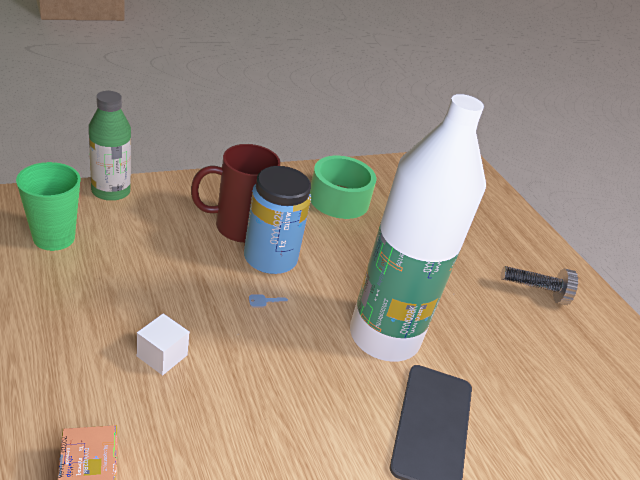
Work out how far the key at 263,301 is from the camera's viewpoint. No need to be exact.
~0.8 m

Could you work out the distance between the spot at 212,53 and the key at 263,301? No need to be exact.
~2.4 m

depth from camera for the bottle at 420,235
No need to be exact.
~0.7 m

Which one is less deep in the scene, the spot at 223,91 or the spot at 46,225?
The spot at 46,225

what is distance of the spot at 453,170 to the camera
No need to be exact.
~0.6 m

For this photo, is the spot at 349,37 or the spot at 553,206 closer to the camera?
The spot at 553,206

